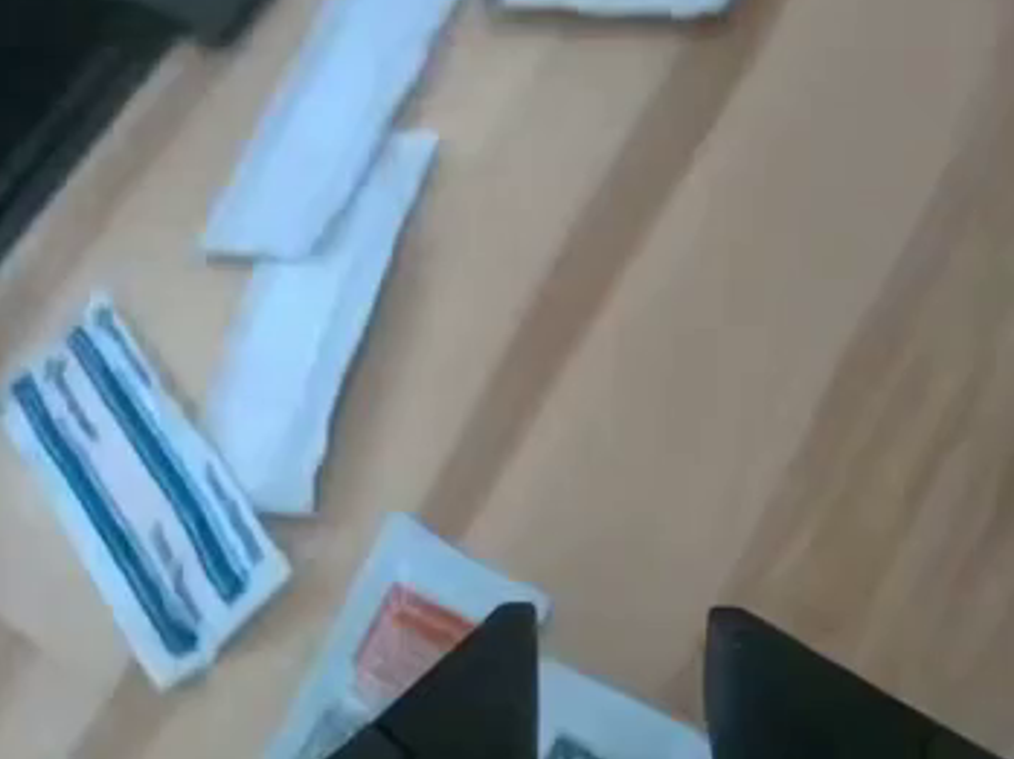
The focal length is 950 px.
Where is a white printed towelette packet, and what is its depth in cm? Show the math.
Location: (178, 553)
Edges: (68, 534), (208, 445)
Apparent size = √((208 − 68)² + (534 − 445)²) = 166 px
Real size ≈ 3.4 cm
Distance from the camera = focal length × real size / apparent size = 950 × 3.4 / 166 = 19.5 cm
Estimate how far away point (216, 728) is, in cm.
16.3
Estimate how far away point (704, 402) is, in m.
0.163
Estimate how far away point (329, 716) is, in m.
0.158
